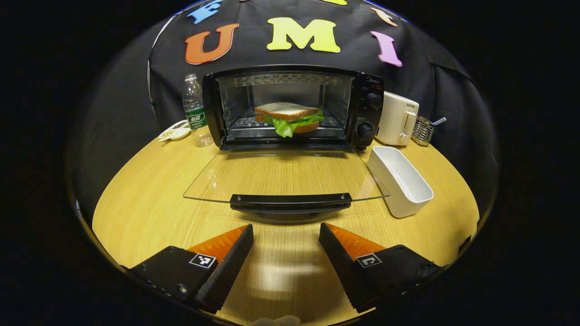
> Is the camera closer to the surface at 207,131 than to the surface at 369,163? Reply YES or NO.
NO.
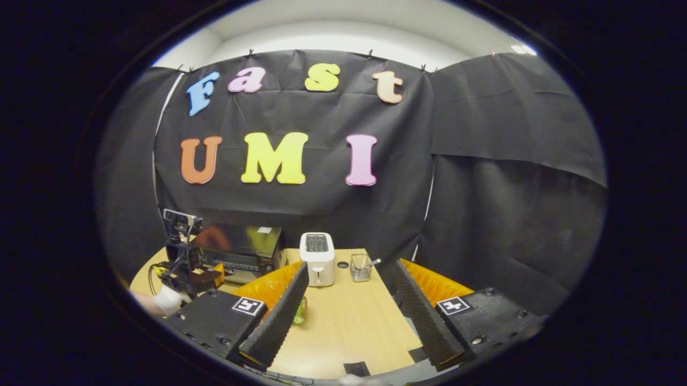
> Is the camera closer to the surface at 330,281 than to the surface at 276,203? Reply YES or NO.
YES.
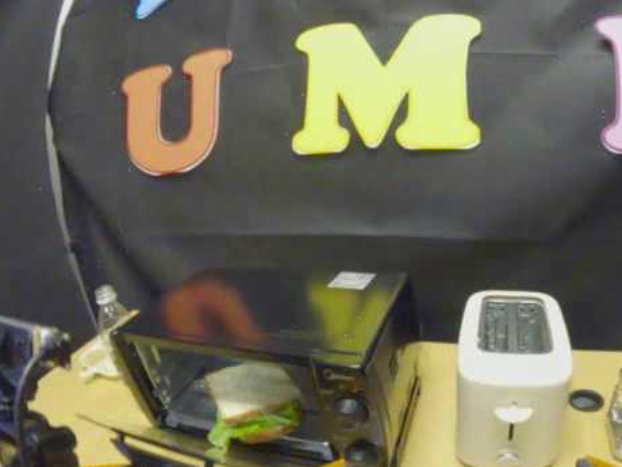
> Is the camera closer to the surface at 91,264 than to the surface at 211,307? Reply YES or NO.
NO.
